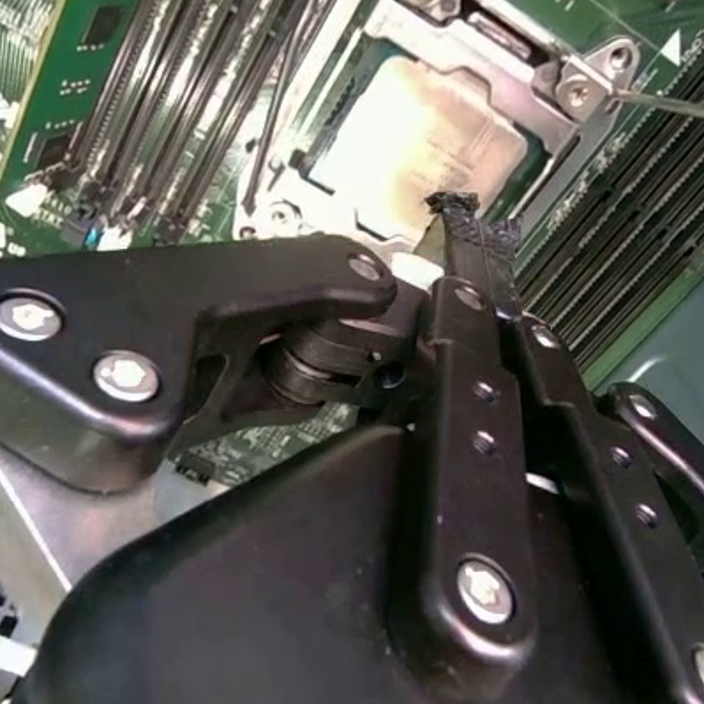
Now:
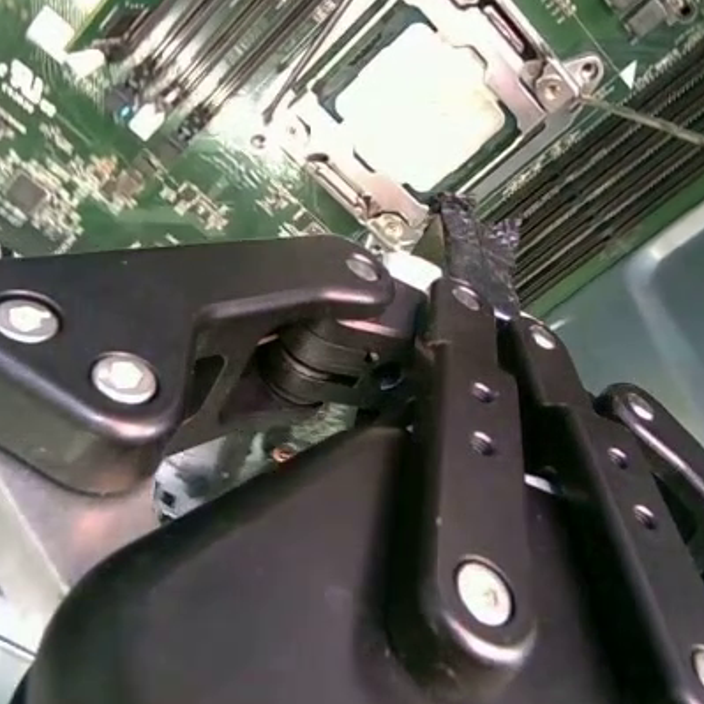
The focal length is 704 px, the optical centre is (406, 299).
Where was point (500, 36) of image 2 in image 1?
[496, 45]
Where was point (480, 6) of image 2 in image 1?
[464, 15]
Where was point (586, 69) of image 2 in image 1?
[616, 57]
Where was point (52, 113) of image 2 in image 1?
[22, 255]
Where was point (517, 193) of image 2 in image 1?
[565, 223]
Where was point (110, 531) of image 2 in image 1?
on the gripper
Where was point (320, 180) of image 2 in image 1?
hidden
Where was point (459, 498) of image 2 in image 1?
on the gripper
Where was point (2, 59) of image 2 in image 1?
out of view
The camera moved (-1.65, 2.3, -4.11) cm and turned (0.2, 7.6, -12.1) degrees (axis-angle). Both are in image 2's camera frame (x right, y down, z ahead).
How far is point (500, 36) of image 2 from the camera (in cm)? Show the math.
Same point in image 1: (496, 45)
Lens distortion: small
With the camera's turn undone = (496, 45) rotated by (-0.2, -7.6, 12.1) degrees = (453, 65)
Parallax in x = 453 - 500 = -47 px
Pixels from centre = 453 - 406 = 47 px
Depth = (focal length * move right - pixels from centre * move ahead) / parallax = (704 * (-1.65) - 47 * (-4.11)) / (-47) = (-1161.6 - (-193.17)) / (-47) = -968.43 / (-47) = 20.6 cm
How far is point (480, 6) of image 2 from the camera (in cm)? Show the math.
Same point in image 1: (464, 15)
Lens distortion: small
With the camera's turn undone = (464, 15) rotated by (-0.2, -7.6, 12.1) degrees = (429, 29)
Parallax in x = 429 - 480 = -51 px
Pixels from centre = 429 - 406 = 23 px
Depth = (focal length * move right - pixels from centre * move ahead) / parallax = (704 * (-1.65) - 23 * (-4.11)) / (-51) = (-1161.6 - (-94.53)) / (-51) = -1067.07 / (-51) = 20.9 cm
